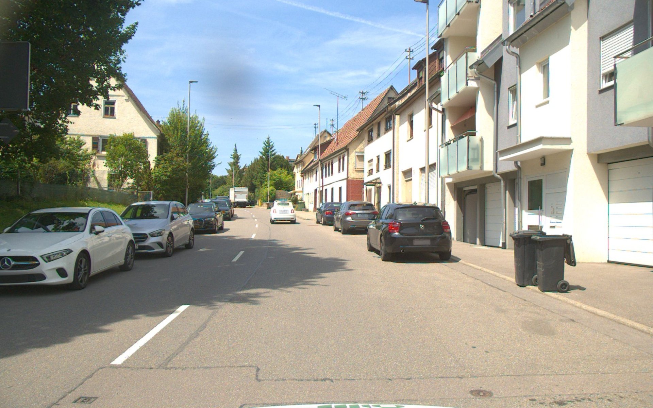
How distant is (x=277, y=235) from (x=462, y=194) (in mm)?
8206

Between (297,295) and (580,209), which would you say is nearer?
(297,295)

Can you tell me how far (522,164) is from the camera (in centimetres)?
1598

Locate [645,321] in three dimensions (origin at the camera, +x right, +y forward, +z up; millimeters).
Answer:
(3895, 6834, -1432)

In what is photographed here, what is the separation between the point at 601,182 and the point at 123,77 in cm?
1908

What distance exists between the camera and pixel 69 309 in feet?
26.5

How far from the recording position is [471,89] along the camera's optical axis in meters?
19.2

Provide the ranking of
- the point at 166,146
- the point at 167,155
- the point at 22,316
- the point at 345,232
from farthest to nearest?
the point at 166,146 > the point at 167,155 > the point at 345,232 > the point at 22,316

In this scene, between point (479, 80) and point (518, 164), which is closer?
point (518, 164)

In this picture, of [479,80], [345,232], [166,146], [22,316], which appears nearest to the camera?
[22,316]

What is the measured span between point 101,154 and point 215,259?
28099 millimetres

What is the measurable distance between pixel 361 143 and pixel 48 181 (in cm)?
2412

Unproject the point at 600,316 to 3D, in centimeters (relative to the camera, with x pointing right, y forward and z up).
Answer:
(364, 744, -150)

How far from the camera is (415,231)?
43.9ft

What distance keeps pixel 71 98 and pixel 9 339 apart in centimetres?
1802

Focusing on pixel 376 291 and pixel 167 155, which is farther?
pixel 167 155

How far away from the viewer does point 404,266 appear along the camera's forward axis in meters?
12.7

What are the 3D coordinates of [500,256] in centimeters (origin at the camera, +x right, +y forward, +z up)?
(457, 1490, -144)

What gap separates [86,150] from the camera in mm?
39026

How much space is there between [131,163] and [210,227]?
430 inches

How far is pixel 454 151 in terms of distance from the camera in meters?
20.5

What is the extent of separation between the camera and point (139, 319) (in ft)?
23.7

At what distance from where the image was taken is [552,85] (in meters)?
14.3
